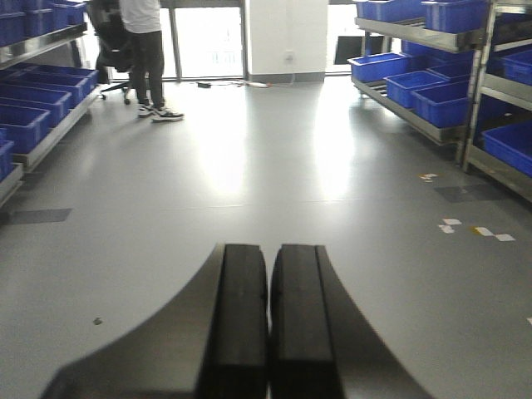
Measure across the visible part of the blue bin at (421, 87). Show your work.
Real span ≈ 43.2 cm
Endpoints: (387, 94), (443, 83)
Span in pixels = sqrt((443 - 387)^2 + (94 - 83)^2) = 57 px
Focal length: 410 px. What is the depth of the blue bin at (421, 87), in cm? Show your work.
Distance = focal length * real span / span in pixels = 410 * 43.2 / 57 = 310.7 cm
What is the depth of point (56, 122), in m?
2.61
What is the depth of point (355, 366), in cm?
7.2
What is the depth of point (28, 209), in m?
2.08
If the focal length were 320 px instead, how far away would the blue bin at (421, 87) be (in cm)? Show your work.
Distance = focal length * real span / span in pixels = 320 * 43.2 / 57 = 242.5 cm
